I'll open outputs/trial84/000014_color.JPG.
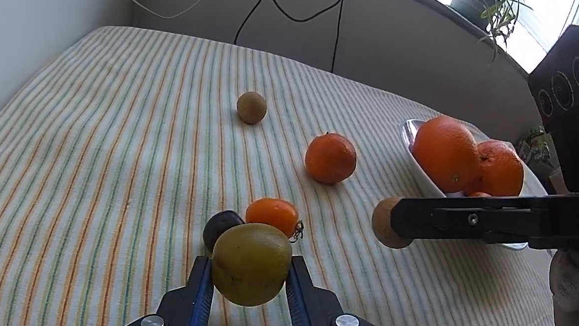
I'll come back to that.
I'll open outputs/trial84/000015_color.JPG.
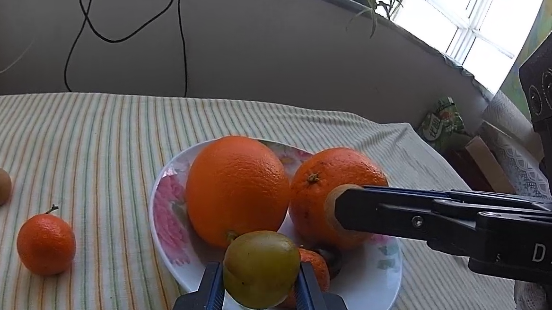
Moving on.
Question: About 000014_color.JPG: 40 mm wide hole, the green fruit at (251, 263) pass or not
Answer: yes

